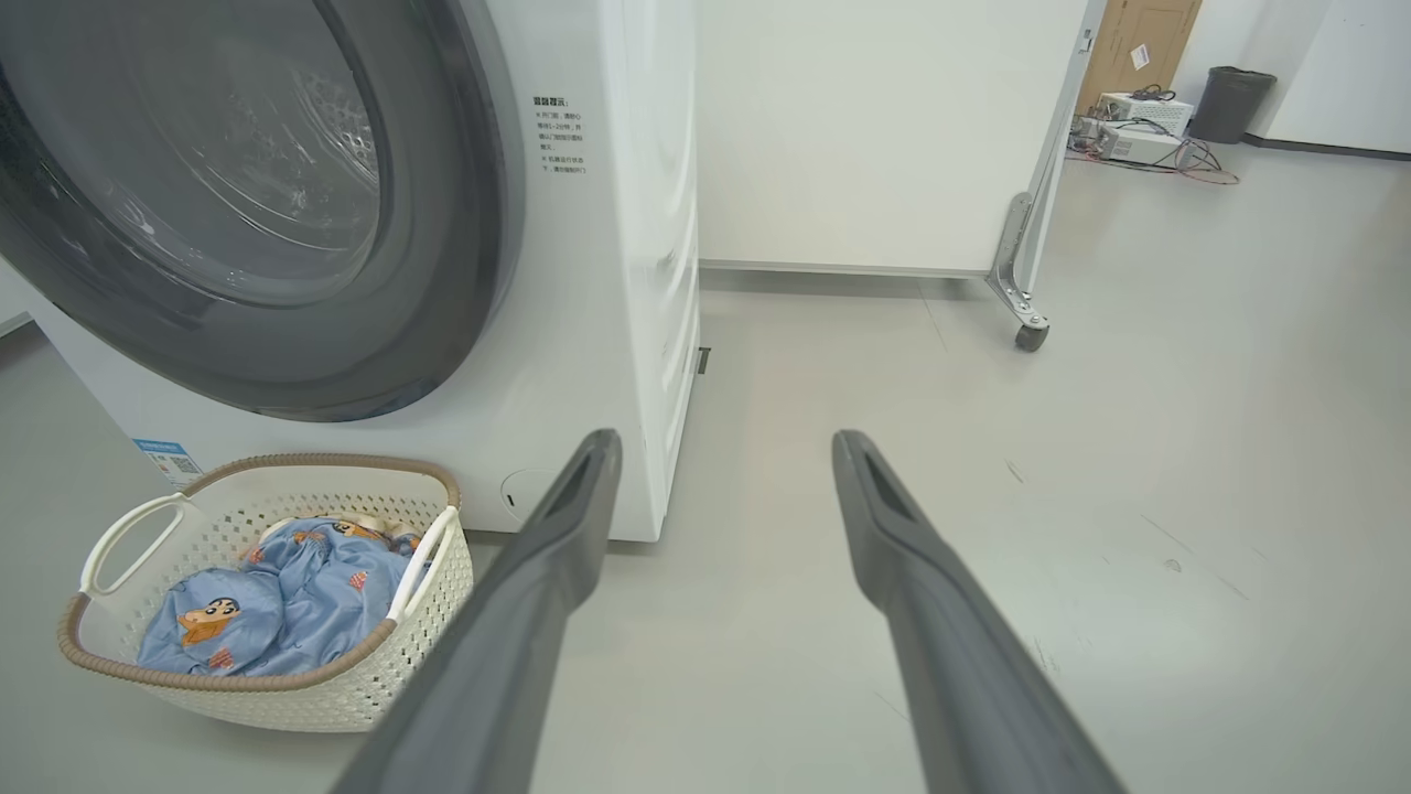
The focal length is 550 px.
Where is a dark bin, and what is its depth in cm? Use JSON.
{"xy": [1237, 89], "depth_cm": 226.2}
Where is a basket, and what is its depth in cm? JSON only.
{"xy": [257, 492], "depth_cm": 57.0}
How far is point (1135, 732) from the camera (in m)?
0.488
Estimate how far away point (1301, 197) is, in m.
1.752
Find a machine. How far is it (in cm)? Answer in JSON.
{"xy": [349, 194], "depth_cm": 43.5}
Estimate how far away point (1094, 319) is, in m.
1.088
